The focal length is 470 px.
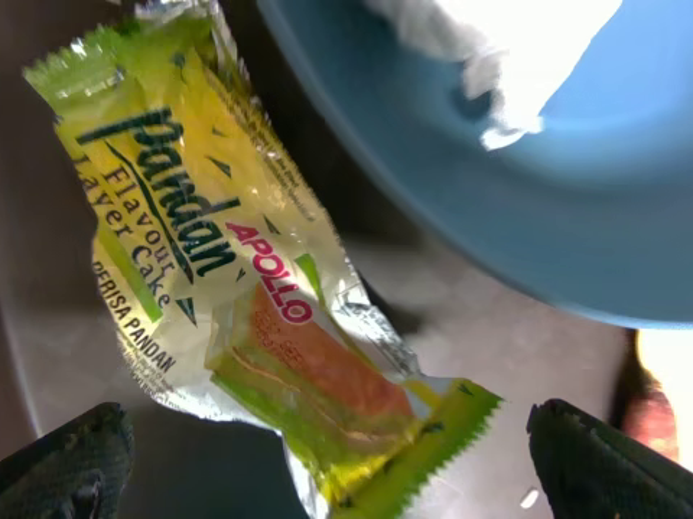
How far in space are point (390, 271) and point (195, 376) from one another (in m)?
0.06

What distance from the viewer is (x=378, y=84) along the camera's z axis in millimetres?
108

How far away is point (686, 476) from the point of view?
6.5cm

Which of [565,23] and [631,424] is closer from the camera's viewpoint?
[565,23]

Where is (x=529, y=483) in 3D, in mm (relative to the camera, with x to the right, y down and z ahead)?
(61, 75, 159)

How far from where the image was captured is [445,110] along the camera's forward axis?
12.1 cm

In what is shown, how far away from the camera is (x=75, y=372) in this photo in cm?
11.7

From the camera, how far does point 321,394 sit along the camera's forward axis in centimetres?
10.7

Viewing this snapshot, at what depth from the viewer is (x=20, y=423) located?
4.56 inches

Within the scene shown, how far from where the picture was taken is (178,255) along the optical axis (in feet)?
0.35

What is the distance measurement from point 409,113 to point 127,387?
0.330 ft

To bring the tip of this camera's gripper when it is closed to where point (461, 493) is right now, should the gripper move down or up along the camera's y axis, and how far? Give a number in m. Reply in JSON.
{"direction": "down", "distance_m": 0.042}

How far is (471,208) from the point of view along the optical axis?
4.12 inches

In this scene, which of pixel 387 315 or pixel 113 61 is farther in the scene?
pixel 387 315

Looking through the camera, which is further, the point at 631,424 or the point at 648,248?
the point at 631,424

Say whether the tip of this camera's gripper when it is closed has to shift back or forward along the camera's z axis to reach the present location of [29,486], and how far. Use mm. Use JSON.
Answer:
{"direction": "back", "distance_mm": 32}

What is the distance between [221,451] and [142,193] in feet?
0.25

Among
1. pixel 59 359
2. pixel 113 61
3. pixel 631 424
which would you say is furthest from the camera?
pixel 631 424

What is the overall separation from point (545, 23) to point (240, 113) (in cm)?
6.3

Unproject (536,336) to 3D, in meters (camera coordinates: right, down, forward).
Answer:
(0.058, 0.024, 0.146)

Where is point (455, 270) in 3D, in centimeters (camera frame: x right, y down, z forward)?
(3.1, 0.3, 13.5)

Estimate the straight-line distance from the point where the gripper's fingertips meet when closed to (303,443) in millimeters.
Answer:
5

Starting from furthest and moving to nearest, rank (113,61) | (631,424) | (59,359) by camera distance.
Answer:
(631,424)
(59,359)
(113,61)

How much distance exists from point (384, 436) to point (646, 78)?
0.399 ft

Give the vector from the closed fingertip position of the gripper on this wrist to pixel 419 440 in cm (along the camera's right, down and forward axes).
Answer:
(2.1, 0.7, 1.2)

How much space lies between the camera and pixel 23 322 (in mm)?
111

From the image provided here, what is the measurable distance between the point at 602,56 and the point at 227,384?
13.0 cm
